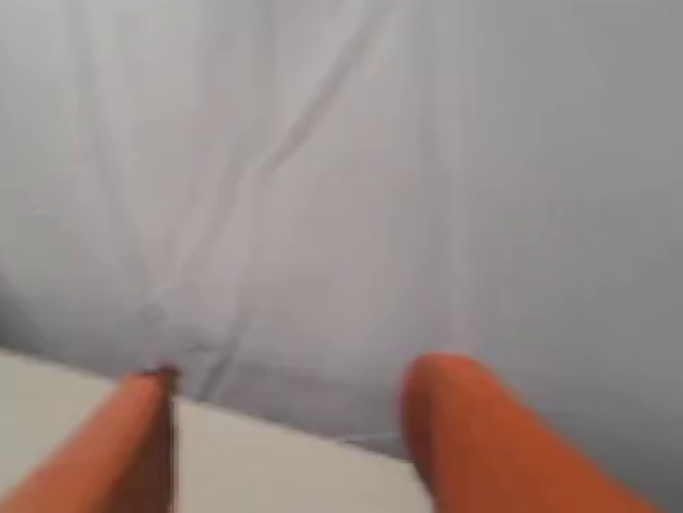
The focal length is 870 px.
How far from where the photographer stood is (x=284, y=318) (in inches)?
28.13

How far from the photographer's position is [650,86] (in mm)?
524

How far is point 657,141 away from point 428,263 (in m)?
0.178

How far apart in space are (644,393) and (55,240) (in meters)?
0.505

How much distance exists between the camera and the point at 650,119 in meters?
0.533

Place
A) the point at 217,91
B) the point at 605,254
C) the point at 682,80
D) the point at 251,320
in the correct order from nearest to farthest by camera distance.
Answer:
the point at 682,80, the point at 605,254, the point at 217,91, the point at 251,320

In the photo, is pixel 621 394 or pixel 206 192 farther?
pixel 206 192

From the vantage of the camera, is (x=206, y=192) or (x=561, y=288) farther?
(x=206, y=192)

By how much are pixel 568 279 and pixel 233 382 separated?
12.34 inches

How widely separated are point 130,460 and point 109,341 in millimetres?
743

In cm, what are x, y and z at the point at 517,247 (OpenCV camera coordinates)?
(11.9, -0.6, 60.3)

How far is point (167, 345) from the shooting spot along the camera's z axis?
30.78 inches

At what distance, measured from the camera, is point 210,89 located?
0.647 metres

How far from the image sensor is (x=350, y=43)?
586mm

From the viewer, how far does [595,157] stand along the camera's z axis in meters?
0.556

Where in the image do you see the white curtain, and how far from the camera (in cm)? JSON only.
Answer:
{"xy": [442, 73], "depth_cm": 57.0}

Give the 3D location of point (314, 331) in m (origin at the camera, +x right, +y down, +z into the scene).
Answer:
(-0.022, 0.060, 0.707)

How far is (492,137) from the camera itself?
576mm
